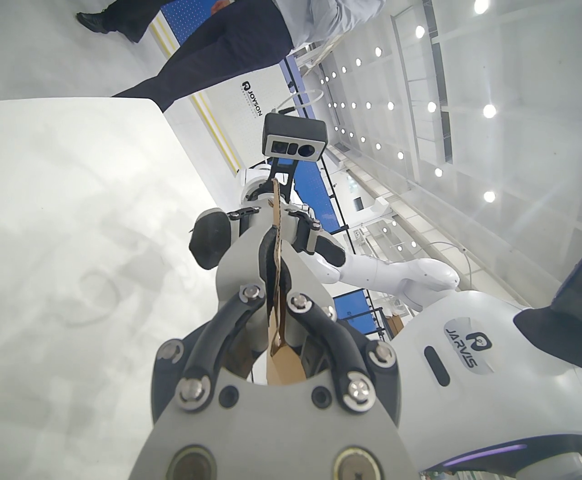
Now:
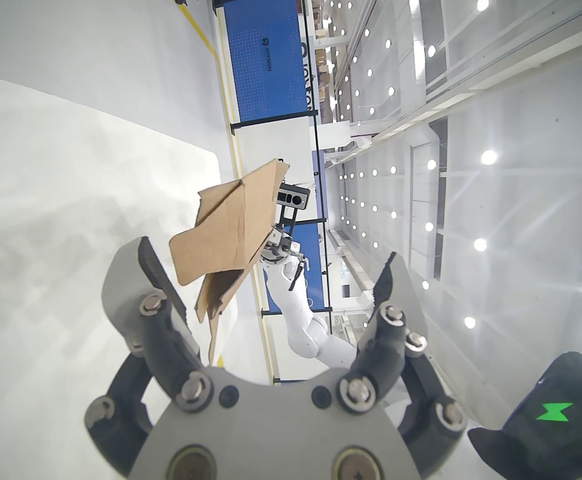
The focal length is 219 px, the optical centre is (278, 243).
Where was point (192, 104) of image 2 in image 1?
[121, 55]
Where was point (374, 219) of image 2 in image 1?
[370, 118]
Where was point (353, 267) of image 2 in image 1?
[359, 177]
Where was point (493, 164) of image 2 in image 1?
[487, 12]
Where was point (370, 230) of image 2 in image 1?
[369, 132]
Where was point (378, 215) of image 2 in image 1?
[374, 112]
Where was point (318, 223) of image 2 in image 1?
hidden
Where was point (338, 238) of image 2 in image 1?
[337, 152]
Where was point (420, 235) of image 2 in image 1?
[423, 119]
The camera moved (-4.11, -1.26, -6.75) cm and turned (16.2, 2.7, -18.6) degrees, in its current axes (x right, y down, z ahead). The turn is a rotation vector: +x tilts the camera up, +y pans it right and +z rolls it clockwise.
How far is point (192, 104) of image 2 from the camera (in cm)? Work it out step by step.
In image 1: (121, 55)
Lens distortion: too large to triangulate
Depth by eye ≈ 187.7 cm
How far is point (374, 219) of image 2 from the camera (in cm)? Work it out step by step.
In image 1: (370, 118)
Lens distortion: small
Without the rotation = (370, 118) rotated by (-16.2, -2.7, 18.6) degrees = (372, 220)
Shift in x = 372 - 374 = -2 px, too small to triangulate
Depth by eye ≈ 657.3 cm
